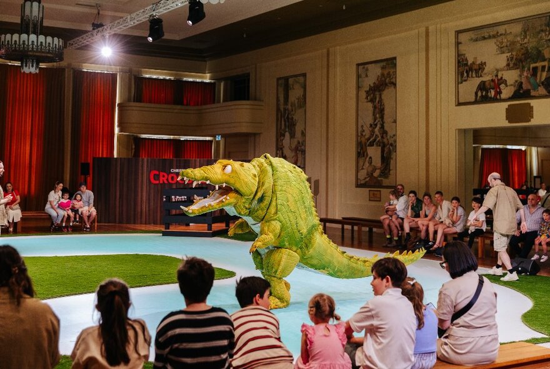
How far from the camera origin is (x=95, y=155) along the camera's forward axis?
19.3 metres

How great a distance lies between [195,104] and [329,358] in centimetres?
1856

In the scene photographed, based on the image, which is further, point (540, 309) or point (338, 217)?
point (338, 217)

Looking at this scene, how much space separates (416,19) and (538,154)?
286 inches

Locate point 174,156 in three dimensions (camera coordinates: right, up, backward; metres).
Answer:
(-3.53, 0.99, -20.73)

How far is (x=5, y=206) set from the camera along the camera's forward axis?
44.0 feet

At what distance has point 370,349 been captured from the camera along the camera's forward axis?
10.8 feet

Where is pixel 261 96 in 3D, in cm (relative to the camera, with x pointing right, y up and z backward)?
(-43, 283, -1900)

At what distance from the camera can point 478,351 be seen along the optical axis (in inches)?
146

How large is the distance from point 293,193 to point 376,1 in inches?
398

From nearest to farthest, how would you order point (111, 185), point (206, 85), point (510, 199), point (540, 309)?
point (540, 309) → point (510, 199) → point (111, 185) → point (206, 85)

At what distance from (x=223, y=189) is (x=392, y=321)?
10.0ft

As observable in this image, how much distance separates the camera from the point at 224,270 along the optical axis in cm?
859

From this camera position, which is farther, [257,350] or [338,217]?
[338,217]

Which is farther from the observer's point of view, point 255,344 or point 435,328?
point 435,328

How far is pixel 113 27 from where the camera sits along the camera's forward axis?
1549 cm

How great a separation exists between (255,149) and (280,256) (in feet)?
44.0

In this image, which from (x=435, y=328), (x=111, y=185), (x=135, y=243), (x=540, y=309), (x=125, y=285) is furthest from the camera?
(x=111, y=185)

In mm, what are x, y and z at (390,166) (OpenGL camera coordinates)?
(2927, 465, -14969)

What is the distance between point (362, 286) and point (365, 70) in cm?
918

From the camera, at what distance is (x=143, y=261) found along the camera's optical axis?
9508 mm

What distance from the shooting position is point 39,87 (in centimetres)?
1850

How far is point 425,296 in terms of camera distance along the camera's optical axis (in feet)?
23.3
